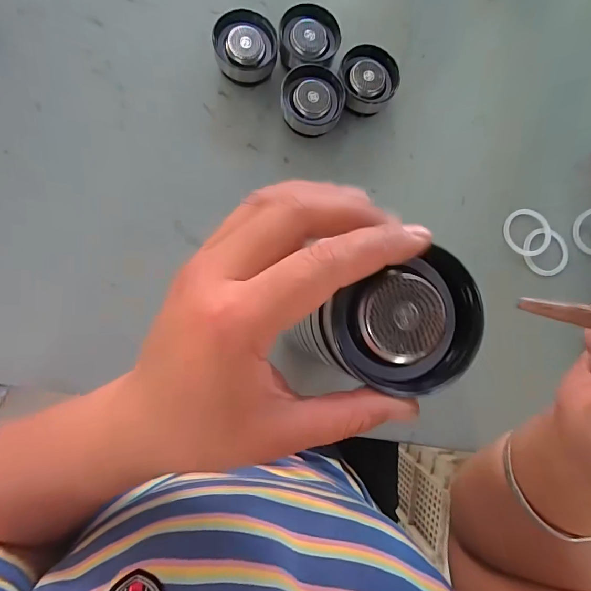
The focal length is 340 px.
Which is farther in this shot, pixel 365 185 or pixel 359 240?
pixel 365 185

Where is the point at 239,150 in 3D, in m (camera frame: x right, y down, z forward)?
(-0.062, -0.161, 0.376)

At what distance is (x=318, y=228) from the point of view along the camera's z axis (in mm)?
135

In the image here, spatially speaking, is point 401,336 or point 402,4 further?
point 402,4

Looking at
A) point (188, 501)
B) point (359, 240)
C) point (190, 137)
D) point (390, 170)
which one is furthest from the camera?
point (390, 170)

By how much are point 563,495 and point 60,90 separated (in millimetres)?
535

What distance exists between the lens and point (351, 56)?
0.370 m

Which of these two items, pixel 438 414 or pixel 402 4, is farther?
pixel 402 4

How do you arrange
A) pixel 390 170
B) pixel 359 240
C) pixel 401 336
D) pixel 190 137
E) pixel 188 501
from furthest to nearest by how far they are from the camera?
1. pixel 390 170
2. pixel 190 137
3. pixel 188 501
4. pixel 401 336
5. pixel 359 240

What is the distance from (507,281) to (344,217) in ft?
1.150

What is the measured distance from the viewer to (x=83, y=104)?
35.6 cm

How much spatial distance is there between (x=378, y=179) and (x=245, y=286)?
13.09 inches

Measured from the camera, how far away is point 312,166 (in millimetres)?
387

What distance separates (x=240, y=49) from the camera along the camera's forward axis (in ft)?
1.191

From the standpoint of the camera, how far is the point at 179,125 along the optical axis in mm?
369

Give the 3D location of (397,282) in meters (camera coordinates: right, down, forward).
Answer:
(0.046, -0.006, 0.152)

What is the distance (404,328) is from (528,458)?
0.434 ft

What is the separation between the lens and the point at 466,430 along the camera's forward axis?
0.366 meters

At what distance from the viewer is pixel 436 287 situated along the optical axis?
161mm

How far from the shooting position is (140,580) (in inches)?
6.65

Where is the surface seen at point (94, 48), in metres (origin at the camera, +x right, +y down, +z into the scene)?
(-0.216, -0.266, 0.364)

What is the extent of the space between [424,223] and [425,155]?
0.082 metres
